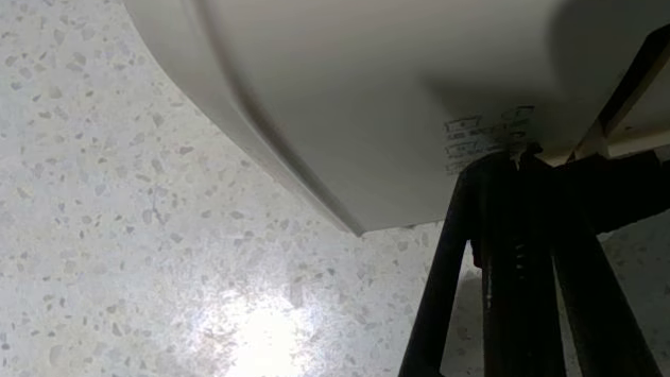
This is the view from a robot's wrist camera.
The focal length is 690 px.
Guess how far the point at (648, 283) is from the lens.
Depth: 8.4 inches.
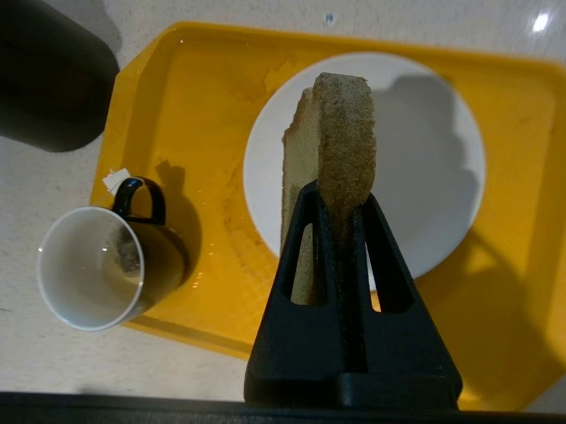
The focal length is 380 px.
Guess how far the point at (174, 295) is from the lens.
Depth: 14.8 inches.
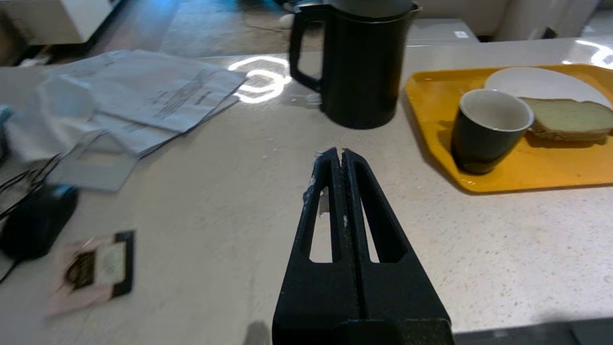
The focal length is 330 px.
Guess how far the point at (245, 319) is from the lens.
Depth: 14.2 inches.
